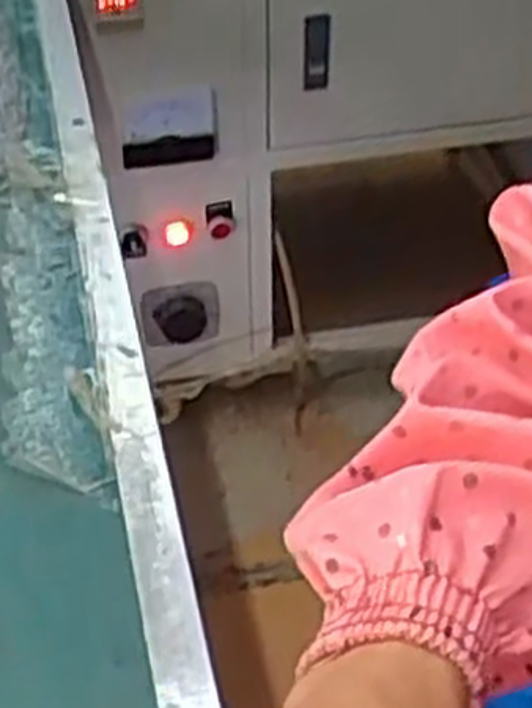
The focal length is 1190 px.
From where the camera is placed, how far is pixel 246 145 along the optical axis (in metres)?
1.305

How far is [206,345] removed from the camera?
1467 millimetres

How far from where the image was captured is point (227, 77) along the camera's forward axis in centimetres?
123.4

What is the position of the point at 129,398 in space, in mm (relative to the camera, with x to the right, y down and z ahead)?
(-57, 19, 494)

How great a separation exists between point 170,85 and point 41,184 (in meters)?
0.623

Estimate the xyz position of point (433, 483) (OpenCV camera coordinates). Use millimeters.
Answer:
(47, 37, 338)

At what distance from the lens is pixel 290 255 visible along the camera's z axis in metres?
1.427

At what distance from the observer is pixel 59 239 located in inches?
23.16

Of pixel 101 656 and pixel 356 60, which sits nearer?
pixel 101 656

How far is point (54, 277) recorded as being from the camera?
1.860ft

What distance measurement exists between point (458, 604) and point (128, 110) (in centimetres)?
97.9

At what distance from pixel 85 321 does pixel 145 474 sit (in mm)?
101

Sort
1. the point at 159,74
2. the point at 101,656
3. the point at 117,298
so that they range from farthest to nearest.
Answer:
the point at 159,74
the point at 117,298
the point at 101,656

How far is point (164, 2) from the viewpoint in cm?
117.2

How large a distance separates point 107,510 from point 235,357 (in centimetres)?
105.5

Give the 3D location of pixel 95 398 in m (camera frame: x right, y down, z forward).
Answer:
(-0.072, 0.019, 0.496)

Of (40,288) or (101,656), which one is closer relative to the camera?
(101,656)

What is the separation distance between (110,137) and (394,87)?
0.313m

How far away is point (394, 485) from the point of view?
35.4cm

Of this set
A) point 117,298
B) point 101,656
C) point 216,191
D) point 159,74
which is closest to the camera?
point 101,656

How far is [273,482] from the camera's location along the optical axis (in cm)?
152.0

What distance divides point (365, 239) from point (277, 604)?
1.460 ft

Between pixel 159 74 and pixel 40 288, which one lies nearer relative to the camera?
pixel 40 288
